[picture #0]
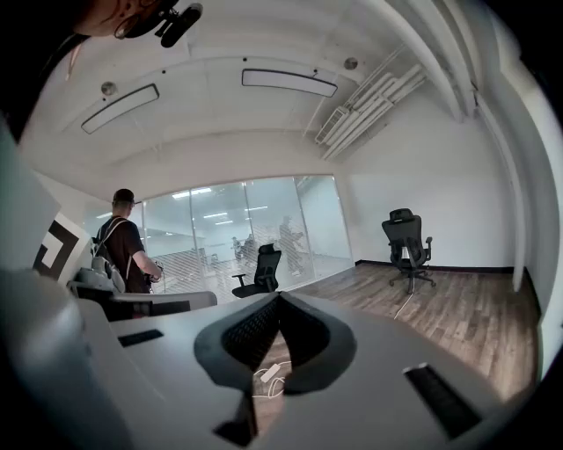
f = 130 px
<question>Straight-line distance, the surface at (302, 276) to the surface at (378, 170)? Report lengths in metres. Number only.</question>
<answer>2.68</answer>
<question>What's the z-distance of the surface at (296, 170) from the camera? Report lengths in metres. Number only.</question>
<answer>2.84</answer>
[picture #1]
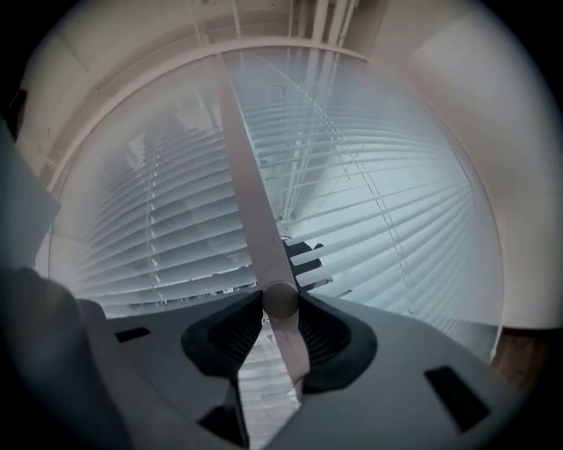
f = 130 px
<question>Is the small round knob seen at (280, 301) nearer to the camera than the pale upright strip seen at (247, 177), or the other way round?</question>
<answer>small round knob</answer>
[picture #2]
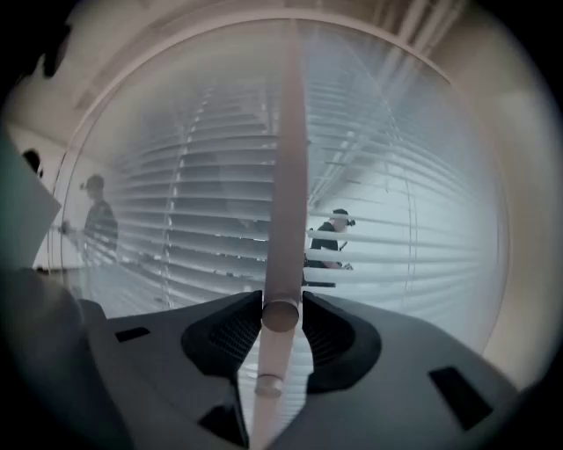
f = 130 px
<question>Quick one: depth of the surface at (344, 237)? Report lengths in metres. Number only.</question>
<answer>0.14</answer>
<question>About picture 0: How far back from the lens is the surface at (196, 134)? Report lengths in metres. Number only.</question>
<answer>2.11</answer>
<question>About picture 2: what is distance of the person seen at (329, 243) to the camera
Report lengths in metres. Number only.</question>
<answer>0.14</answer>
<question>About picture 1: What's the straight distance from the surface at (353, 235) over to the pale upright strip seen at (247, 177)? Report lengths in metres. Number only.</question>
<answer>0.14</answer>
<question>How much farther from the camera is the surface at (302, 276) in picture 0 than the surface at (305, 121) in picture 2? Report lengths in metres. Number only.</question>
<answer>2.51</answer>
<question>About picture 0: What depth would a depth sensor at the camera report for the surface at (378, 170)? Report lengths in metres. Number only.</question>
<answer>2.19</answer>
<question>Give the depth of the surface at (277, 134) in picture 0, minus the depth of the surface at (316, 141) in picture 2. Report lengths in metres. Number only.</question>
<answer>2.66</answer>
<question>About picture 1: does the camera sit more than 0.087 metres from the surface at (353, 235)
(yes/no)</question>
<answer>yes</answer>
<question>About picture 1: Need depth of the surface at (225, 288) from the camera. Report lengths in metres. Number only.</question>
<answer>0.14</answer>
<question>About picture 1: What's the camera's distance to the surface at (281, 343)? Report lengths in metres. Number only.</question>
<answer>0.10</answer>
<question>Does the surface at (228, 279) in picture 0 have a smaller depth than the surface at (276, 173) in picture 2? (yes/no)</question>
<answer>no</answer>
